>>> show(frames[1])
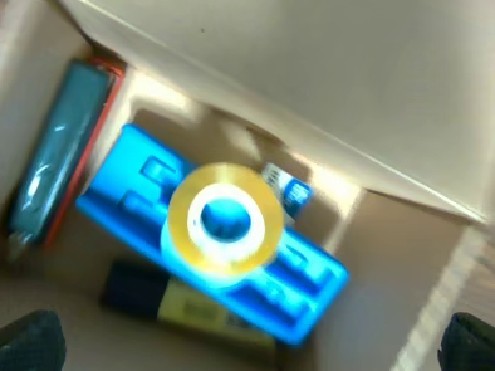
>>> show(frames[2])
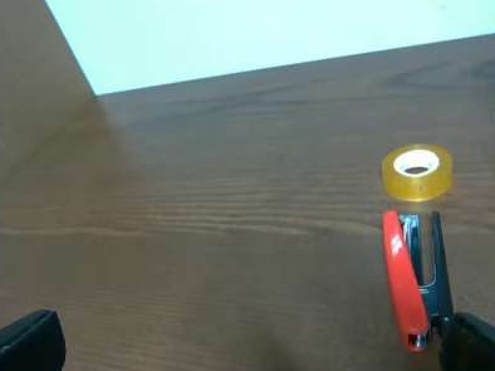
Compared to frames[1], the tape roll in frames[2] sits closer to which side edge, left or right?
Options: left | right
right
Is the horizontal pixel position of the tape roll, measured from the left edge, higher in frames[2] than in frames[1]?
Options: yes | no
yes
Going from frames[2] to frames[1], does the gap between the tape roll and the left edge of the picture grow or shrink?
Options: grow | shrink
shrink
